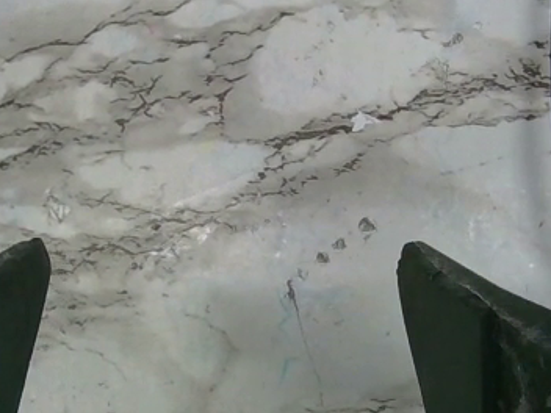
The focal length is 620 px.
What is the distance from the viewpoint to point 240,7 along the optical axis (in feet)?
0.780

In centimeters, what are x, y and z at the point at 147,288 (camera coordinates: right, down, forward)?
(-4.8, 3.1, 22.9)

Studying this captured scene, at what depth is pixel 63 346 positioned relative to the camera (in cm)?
23.2

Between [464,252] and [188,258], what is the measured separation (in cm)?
9.7

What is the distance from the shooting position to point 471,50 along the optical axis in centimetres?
21.9

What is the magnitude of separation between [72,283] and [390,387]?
123 millimetres

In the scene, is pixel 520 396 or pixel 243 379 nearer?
pixel 520 396

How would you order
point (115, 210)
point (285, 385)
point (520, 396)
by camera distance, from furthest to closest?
point (115, 210) > point (285, 385) > point (520, 396)

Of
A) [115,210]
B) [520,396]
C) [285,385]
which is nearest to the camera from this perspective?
[520,396]

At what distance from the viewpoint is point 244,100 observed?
0.232 m

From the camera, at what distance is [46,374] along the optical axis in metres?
0.232

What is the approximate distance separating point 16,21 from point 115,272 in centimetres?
12.0

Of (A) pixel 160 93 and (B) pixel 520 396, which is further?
(A) pixel 160 93

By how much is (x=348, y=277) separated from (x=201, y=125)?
7.9 cm

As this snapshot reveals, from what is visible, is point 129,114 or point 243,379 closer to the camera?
point 243,379

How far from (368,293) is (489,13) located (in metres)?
0.108

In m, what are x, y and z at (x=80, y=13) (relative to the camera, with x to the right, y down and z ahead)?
(-0.082, -0.081, 0.251)

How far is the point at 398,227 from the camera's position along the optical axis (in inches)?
8.48

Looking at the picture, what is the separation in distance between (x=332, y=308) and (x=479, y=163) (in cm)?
7.1

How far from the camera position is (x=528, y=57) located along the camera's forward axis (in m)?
0.215

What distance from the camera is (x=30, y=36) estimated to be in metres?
0.254

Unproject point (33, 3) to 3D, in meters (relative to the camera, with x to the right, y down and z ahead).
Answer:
(-0.105, -0.088, 0.256)

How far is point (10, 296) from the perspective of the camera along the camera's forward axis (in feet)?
0.411
